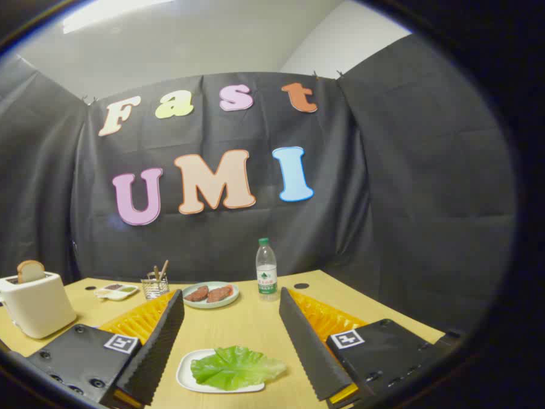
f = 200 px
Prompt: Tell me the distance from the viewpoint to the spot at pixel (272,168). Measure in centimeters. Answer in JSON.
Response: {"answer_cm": 100.4}

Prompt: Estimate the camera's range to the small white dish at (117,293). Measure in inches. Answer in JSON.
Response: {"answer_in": 20.2}

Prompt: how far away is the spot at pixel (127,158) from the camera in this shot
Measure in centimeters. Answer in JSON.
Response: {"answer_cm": 86.4}

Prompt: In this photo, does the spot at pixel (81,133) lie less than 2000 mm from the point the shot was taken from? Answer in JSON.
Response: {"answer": true}

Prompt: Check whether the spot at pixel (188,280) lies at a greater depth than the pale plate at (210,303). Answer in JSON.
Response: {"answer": true}

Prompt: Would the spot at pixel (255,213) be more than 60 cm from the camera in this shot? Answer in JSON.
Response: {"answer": true}

